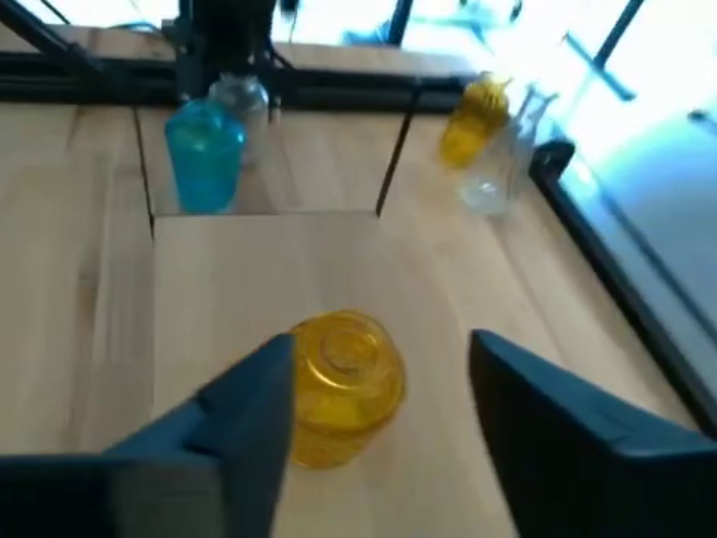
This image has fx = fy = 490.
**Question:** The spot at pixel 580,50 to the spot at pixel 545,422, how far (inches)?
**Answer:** Straight line: 150.3 in.

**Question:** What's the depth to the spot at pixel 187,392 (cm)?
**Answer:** The camera is 31.2 cm from the spot at pixel 187,392.

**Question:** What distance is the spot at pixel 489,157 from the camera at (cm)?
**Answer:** Approximately 54.7 cm.

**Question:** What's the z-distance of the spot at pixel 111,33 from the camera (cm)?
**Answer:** 64.2 cm.

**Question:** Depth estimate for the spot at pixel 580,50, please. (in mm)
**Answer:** The camera is 3284 mm from the spot at pixel 580,50.

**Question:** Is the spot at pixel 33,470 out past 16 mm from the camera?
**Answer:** Yes

